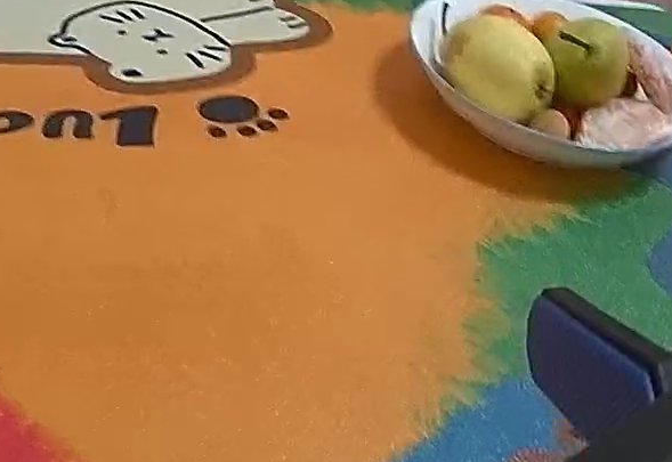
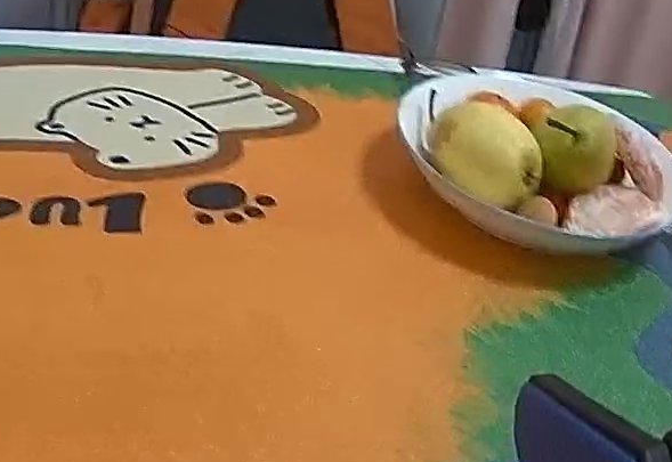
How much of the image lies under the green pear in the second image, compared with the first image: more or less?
less
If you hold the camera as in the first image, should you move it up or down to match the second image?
up
